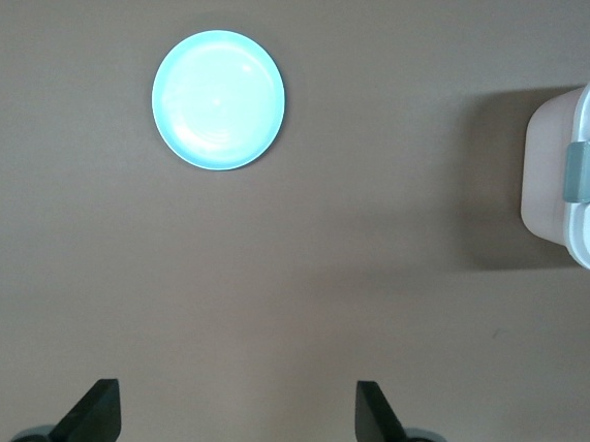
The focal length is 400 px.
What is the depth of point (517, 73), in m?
0.544
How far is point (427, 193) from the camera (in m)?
0.583
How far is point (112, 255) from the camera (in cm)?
62.1
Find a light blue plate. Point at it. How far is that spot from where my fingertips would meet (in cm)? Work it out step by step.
Where the fingertips would meet: pixel (237, 403), depth ~ 16.4 cm
Light blue plate: pixel (219, 88), depth ~ 55.6 cm
Ahead = object depth - fingertip depth = 55.6 - 16.4 = 39.2 cm
Right of the fingertips ~ -5.0 cm
Down from the fingertips ~ -29.1 cm
Distance = sqrt(ahead**2 + right**2 + down**2) = sqrt(39.2**2 + (-5.0)**2 + (-29.1)**2) = 49.1 cm
